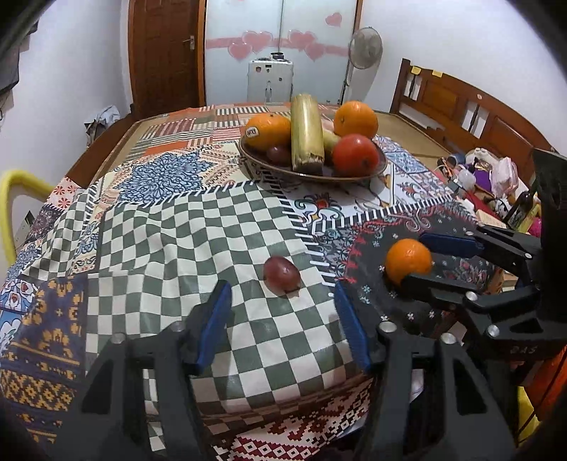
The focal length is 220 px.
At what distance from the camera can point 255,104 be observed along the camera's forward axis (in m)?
1.142

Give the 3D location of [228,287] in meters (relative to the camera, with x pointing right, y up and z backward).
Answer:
(-0.030, -0.031, -0.111)

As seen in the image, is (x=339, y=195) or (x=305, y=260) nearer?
(x=305, y=260)

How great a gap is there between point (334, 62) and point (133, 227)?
2.398 metres

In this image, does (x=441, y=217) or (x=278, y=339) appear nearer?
(x=278, y=339)

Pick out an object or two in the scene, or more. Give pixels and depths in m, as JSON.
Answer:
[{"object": "loose small orange", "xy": [408, 261], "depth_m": 0.131}, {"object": "brown plate", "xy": [377, 170], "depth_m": 0.228}, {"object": "patchwork cloth", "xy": [160, 227], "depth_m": 0.174}, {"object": "loose purple grape", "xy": [282, 274], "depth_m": 0.137}]

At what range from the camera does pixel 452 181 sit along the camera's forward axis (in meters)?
0.548

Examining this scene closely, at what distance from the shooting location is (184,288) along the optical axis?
137 mm

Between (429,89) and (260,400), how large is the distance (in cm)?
176.3

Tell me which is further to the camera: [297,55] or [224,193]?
[297,55]

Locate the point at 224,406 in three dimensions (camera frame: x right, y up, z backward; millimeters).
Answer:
(-33, -97, -86)

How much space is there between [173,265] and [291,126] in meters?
0.188

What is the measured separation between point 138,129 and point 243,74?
1265 millimetres

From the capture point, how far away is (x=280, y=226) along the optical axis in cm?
18.9

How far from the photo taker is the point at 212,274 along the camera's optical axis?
0.485 ft

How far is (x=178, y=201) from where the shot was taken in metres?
0.203

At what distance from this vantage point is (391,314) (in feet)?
0.429

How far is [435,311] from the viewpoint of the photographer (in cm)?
13.0
